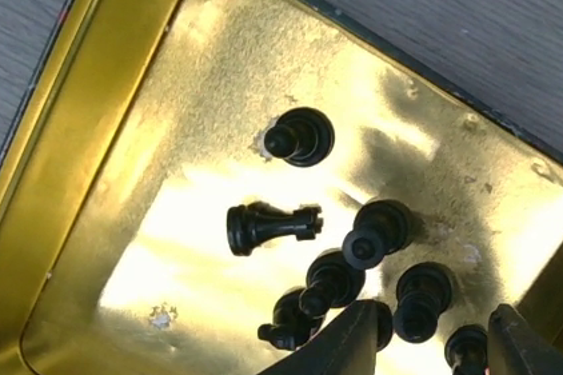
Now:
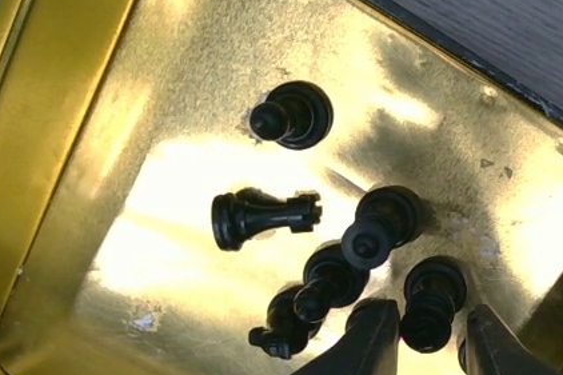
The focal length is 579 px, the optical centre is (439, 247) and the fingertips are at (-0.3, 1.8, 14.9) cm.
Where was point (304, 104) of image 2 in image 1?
[310, 127]
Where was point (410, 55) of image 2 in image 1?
[403, 85]
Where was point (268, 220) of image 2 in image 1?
[276, 229]
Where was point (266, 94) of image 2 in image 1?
[276, 118]
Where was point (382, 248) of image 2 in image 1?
[377, 252]
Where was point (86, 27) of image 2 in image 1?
[120, 59]
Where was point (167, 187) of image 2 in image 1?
[186, 201]
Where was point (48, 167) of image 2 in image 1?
[80, 181]
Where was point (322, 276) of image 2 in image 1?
[323, 278]
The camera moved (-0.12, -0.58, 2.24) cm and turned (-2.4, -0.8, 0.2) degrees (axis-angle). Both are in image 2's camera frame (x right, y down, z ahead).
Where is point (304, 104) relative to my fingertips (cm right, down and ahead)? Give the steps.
Same point in image 1: (310, 127)
Lens distortion: small
With the camera's turn undone = (310, 127) rotated by (2.4, 0.8, -0.2) degrees = (317, 102)
Shift in x = 317 - 304 = 13 px
Pixels from centre = 317 - 439 = -122 px
Depth = (focal length · move right - pixels from centre · move ahead) / shift = (579 · (-0.12) - (-122) · 2.24) / 13 = (-69.48 - (-273.28)) / 13 = 203.8 / 13 = 15.7 cm
Right of the camera = (x - centre x) · depth / focal length = (304 - 439) · 15.7 / 579 = -3.7 cm
Down from the camera = (y - centre y) · depth / focal length = (104 - 247) · 15.7 / 579 = -3.9 cm
Offset = (right, down, depth) - fingertips = (-3.7, -3.9, 15.7) - (-0.3, 1.8, 14.9) = (-3.4, -5.7, 0.8) cm
Between the fingers? no
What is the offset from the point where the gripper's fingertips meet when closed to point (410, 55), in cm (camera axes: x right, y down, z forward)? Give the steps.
Same point in image 1: (403, 85)
Lens distortion: small
With the camera's turn undone = (403, 85) rotated by (2.4, 0.8, -0.2) degrees = (410, 59)
Shift in y = 59 - 55 = 4 px, too small to triangulate
Depth by eye ≈ 16.8 cm
Right of the camera = (x - centre x) · depth / focal length = (410 - 439) · 16.8 / 579 = -0.8 cm
Down from the camera = (y - centre y) · depth / focal length = (55 - 247) · 16.8 / 579 = -5.6 cm
Offset = (right, down, depth) - fingertips = (-0.8, -5.6, 16.8) - (-0.3, 1.8, 14.9) = (-0.5, -7.4, 1.9) cm
Between the fingers? no
